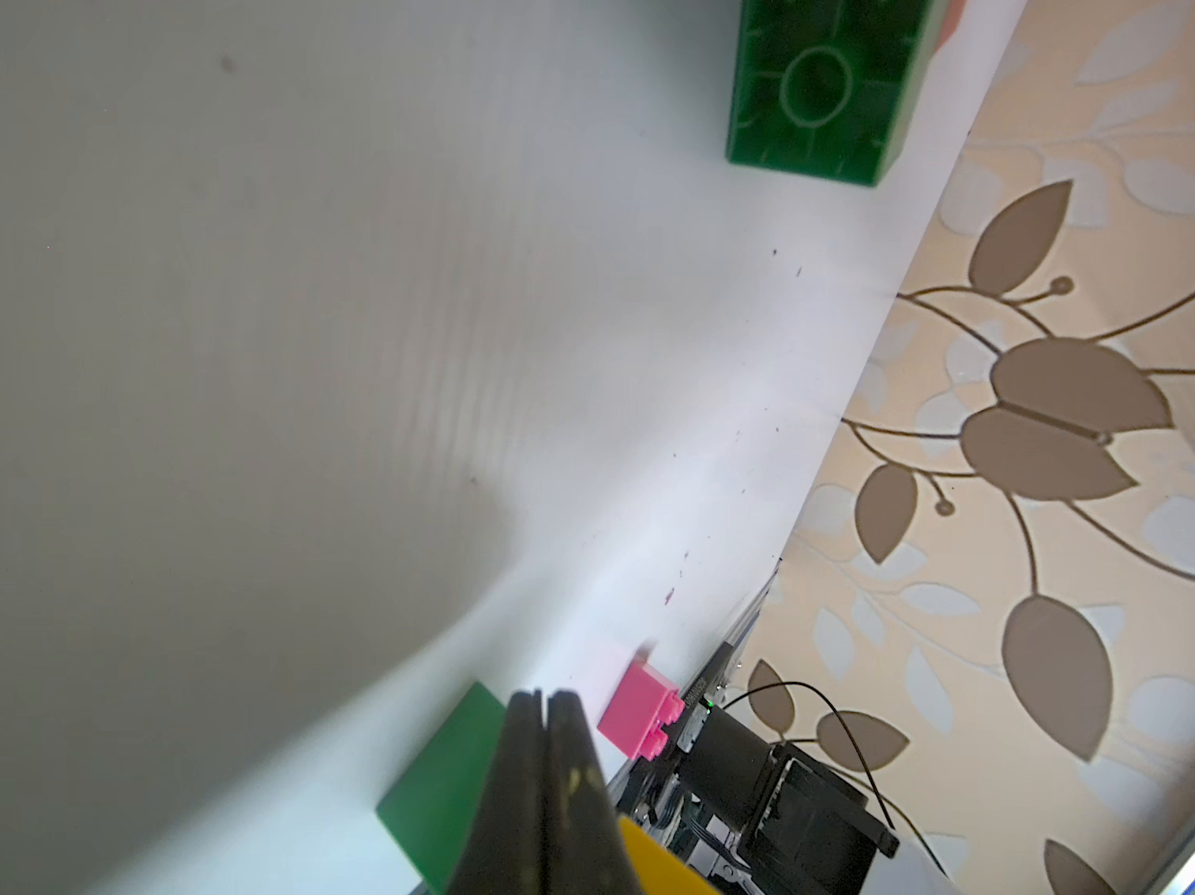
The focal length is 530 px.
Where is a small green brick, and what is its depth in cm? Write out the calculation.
Pixel: (839, 28)
Opposite edges: (738, 49), (924, 74)
Apparent size = sqrt((924 - 738)^2 + (74 - 49)^2) = 188 px
Actual size: about 3.4 cm
Distance from the camera = focal length * actual size / apparent size = 530 * 3.4 / 188 = 9.6 cm
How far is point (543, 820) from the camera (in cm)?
6.7
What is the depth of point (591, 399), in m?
0.112
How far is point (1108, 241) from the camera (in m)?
0.483
